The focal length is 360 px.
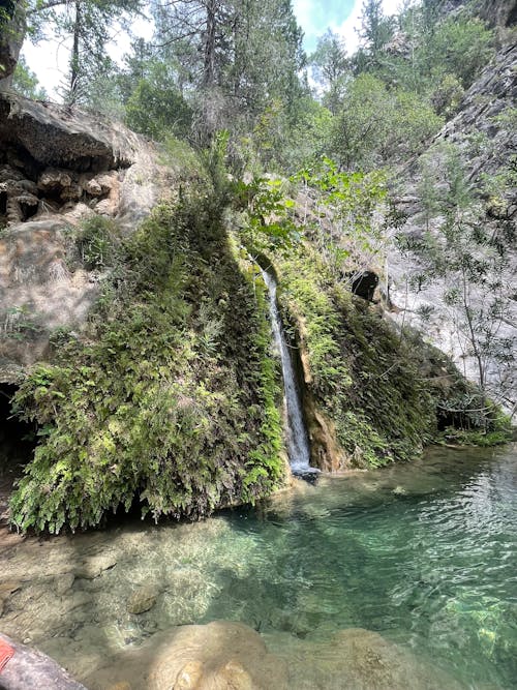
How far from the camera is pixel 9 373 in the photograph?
421 centimetres

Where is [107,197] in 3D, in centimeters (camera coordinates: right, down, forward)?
(-352, -343, 826)

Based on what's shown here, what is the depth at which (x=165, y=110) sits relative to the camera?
55.0ft

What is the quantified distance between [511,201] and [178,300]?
1378 centimetres

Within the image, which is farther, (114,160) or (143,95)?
(143,95)

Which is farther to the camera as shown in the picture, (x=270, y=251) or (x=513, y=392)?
(x=513, y=392)

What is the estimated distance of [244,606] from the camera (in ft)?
9.47

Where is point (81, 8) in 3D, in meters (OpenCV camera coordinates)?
(-6.25, -11.85, 12.54)

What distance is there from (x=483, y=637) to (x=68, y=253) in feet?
21.8

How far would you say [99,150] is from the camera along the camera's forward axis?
8203mm

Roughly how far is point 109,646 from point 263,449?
314 cm

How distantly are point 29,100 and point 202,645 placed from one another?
32.0 ft

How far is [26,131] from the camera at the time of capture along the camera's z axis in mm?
7336

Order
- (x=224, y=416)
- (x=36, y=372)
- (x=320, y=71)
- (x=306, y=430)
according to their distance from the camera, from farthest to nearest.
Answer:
(x=320, y=71) > (x=306, y=430) > (x=224, y=416) > (x=36, y=372)

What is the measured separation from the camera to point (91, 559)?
3.39 metres

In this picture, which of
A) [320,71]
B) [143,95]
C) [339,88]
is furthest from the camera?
[320,71]

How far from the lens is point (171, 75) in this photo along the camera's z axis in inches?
732

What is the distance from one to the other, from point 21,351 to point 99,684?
372 centimetres

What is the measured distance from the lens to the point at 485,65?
87.7 feet

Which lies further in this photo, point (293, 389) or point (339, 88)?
point (339, 88)

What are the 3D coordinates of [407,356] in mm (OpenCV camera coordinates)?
(3831, 292, 9117)

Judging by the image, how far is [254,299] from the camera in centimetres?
679

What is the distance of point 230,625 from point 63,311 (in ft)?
14.0
